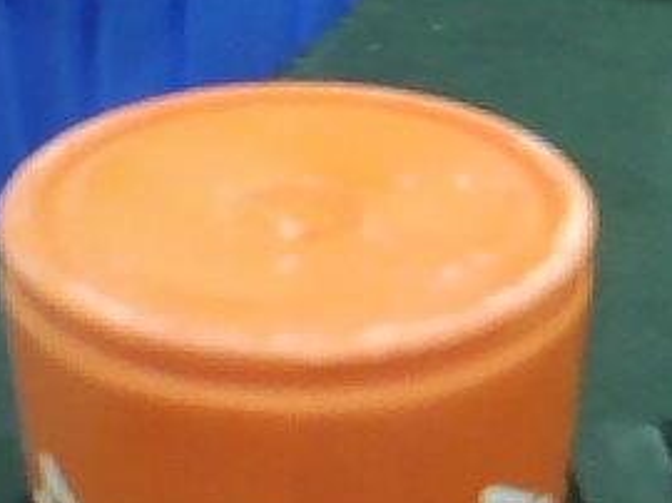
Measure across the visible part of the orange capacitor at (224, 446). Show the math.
Real span: about 4.0 cm
Opposite edges: (26, 446), (571, 446)
Apparent span = 571 - 26 = 545 px
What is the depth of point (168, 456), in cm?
7.9
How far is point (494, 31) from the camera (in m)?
0.974
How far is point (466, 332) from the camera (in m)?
0.079
